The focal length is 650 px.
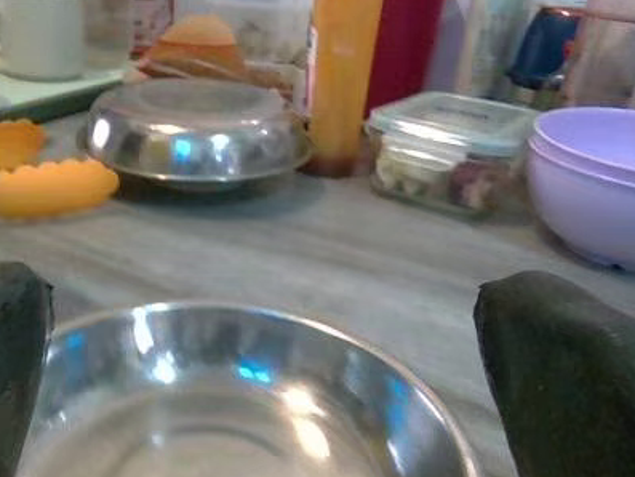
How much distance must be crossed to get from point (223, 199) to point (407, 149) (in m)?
0.133

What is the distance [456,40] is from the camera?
2.294 feet

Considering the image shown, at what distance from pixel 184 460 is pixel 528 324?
15.6 cm

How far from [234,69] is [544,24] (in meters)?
0.282

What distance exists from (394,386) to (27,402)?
15.4 cm

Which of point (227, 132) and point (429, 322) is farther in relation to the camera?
point (227, 132)

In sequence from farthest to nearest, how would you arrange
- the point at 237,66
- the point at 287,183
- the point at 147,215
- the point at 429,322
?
1. the point at 237,66
2. the point at 287,183
3. the point at 147,215
4. the point at 429,322

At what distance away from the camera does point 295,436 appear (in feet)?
0.719

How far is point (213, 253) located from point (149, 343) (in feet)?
0.427

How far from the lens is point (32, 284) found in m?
0.088

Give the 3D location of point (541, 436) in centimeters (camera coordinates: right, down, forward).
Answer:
(2.8, 2.5, 8.3)

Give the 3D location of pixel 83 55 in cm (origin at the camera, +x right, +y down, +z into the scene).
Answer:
(-24.4, -19.2, 65.6)

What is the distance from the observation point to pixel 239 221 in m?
0.411

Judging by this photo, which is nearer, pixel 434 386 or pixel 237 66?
pixel 434 386

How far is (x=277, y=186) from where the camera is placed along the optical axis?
0.479 metres

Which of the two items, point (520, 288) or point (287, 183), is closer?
point (520, 288)

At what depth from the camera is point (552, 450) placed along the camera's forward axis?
81 mm

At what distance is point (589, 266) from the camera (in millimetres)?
405

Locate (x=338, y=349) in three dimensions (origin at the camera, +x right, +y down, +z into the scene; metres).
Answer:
(0.007, 0.040, 0.233)

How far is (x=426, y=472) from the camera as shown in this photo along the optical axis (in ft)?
0.670

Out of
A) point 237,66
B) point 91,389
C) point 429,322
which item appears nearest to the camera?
point 91,389

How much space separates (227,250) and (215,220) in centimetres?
4.6

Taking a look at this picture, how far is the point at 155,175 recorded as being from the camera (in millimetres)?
412
